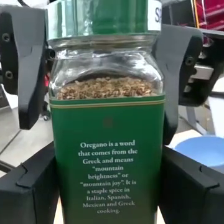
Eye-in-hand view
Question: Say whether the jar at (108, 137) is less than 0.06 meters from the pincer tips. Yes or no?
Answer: Yes.

